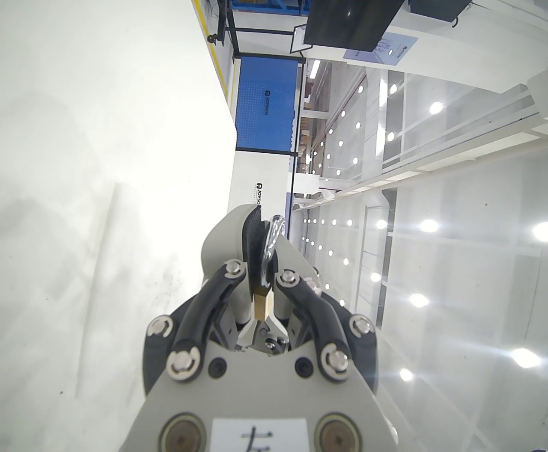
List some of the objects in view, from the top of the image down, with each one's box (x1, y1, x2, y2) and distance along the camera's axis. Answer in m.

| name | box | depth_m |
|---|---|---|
| black monitor | [304, 0, 404, 52] | 1.883 |
| blue partition panel | [235, 56, 298, 152] | 3.117 |
| white partition panel | [229, 151, 289, 220] | 3.177 |

